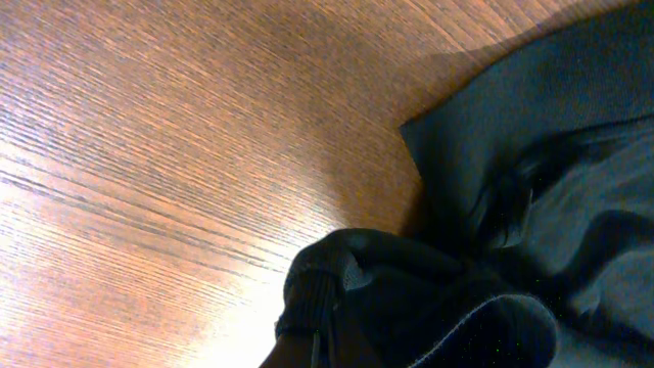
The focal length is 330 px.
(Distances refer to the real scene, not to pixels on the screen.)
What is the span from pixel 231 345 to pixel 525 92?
229 mm

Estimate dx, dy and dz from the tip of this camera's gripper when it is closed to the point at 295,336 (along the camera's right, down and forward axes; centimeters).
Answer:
(-0.5, -0.4, -3.1)

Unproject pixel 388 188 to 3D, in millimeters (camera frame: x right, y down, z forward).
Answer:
(34, 2, 188)

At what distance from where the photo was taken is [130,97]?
0.15 m

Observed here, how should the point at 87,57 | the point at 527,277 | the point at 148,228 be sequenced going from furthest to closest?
1. the point at 527,277
2. the point at 148,228
3. the point at 87,57

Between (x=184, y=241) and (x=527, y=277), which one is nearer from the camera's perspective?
(x=184, y=241)

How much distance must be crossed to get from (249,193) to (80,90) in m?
0.09

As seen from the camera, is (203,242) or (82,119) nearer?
(82,119)

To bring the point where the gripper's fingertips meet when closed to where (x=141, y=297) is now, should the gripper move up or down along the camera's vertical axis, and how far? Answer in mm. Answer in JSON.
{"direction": "down", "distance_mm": 30}

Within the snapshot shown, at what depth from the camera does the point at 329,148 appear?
17.3cm

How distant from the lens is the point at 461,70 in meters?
0.17

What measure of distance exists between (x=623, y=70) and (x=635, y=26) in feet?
0.07

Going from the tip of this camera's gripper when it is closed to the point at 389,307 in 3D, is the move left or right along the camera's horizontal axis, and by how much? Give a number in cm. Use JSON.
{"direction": "right", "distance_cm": 3.3}

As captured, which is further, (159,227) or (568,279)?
(568,279)

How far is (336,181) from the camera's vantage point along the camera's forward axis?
0.592 ft

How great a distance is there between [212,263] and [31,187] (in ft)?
0.30

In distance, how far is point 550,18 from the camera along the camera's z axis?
16.9 centimetres

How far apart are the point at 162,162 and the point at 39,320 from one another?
0.12m

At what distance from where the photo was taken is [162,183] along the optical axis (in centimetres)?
16.4

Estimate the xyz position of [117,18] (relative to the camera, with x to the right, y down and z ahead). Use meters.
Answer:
(-0.088, -0.069, 0.136)

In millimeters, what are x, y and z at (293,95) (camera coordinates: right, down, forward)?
(-17, -43, 160)

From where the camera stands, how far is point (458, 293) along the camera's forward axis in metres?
0.17

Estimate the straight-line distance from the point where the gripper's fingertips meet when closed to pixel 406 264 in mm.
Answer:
86

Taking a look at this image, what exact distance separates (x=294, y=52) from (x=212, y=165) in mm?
68

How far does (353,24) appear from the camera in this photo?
153 millimetres

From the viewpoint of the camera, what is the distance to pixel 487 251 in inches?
8.16

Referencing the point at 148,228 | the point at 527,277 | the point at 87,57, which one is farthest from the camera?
the point at 527,277
